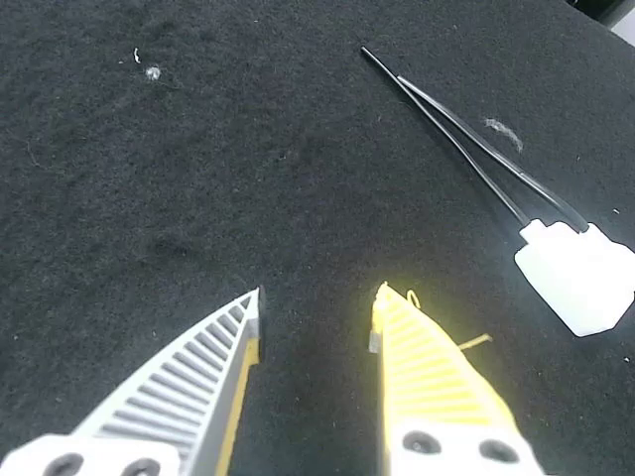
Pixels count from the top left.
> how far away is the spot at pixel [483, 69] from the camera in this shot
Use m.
0.271 metres
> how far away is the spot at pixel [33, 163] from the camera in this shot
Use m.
0.175 metres
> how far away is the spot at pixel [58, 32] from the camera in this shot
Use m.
0.201 metres
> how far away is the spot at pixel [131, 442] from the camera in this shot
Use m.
0.072 metres
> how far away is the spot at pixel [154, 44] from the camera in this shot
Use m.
0.213 metres
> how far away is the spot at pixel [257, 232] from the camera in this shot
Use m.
0.189 metres
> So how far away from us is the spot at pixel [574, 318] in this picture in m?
0.204 metres
